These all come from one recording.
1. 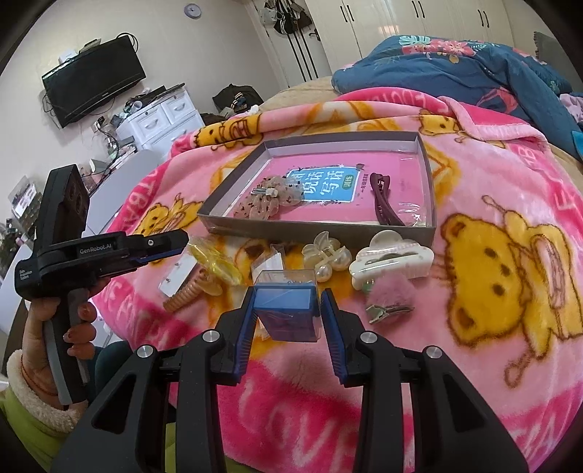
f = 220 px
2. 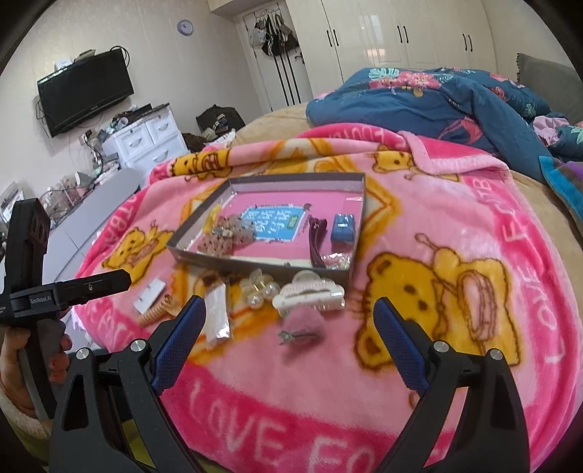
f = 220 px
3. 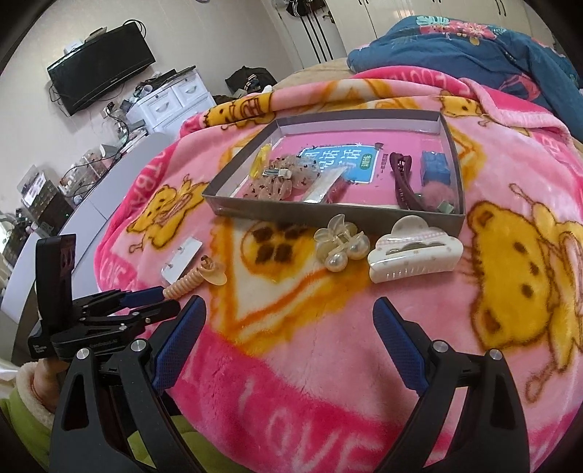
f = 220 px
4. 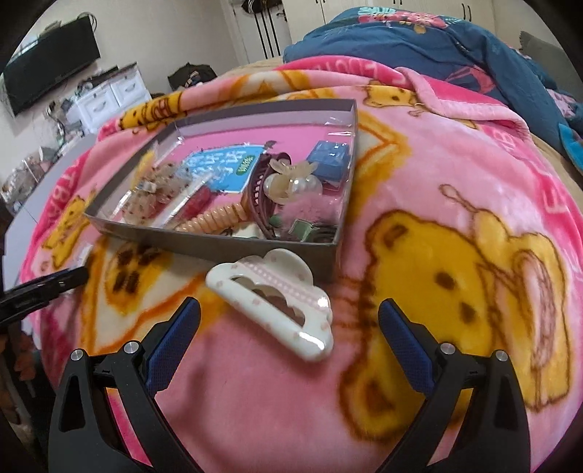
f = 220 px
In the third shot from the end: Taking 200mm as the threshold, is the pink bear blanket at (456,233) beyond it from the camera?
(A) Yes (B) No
A
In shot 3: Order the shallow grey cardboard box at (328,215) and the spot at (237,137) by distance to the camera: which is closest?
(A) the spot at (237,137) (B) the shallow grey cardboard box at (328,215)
B
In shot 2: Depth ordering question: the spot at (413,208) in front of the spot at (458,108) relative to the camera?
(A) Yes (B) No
A
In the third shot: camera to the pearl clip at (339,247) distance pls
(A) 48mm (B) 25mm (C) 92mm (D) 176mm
D
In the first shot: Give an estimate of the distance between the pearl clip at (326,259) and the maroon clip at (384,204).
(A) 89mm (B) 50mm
A
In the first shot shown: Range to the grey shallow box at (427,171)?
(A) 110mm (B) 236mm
B
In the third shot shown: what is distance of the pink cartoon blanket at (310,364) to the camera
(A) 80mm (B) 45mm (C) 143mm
C
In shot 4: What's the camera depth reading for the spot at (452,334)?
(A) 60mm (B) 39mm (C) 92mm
C
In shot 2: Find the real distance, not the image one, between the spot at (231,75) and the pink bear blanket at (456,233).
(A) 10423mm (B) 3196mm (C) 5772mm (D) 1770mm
B
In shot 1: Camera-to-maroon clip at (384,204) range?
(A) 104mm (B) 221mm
B
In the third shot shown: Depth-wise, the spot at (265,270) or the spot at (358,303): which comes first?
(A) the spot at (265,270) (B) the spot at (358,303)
B
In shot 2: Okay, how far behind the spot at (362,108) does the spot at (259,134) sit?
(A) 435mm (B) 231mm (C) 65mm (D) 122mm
A
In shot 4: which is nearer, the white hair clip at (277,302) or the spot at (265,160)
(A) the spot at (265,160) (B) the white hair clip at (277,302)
B
